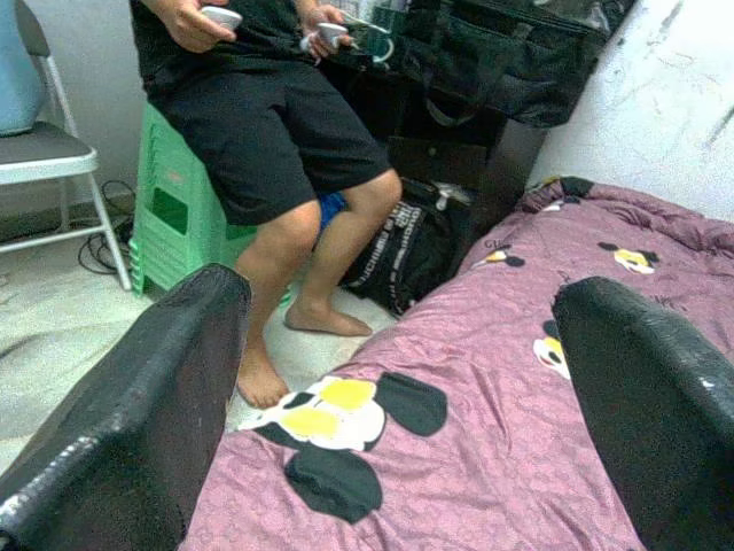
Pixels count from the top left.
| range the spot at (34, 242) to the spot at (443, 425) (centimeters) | 109.7 |
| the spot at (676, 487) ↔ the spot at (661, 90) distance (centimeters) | 146.3 |
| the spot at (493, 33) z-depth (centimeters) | 103.9 |
